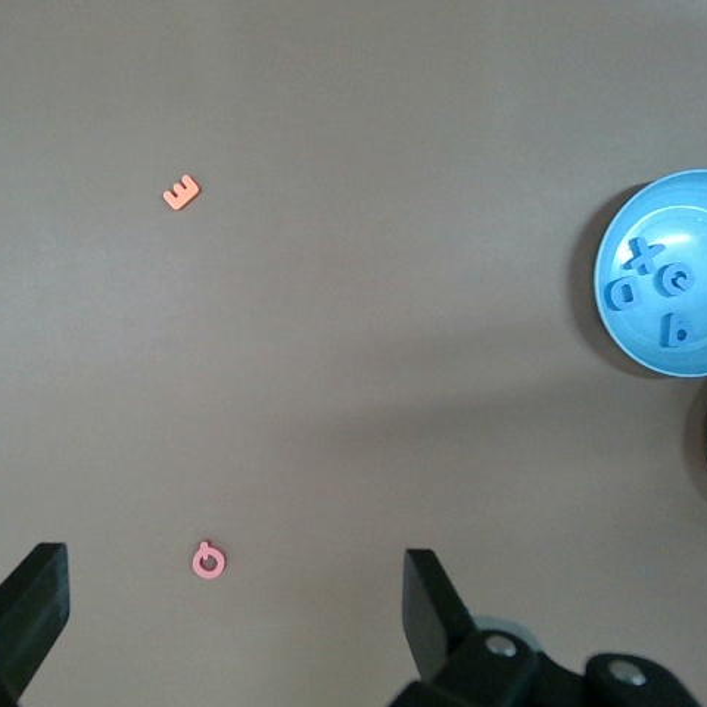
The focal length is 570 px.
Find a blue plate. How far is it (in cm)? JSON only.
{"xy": [669, 251], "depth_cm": 56.0}
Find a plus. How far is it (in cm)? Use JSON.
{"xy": [642, 261], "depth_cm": 55.9}
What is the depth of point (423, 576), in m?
0.132
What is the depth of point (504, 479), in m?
0.583
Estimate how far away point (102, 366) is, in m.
0.569
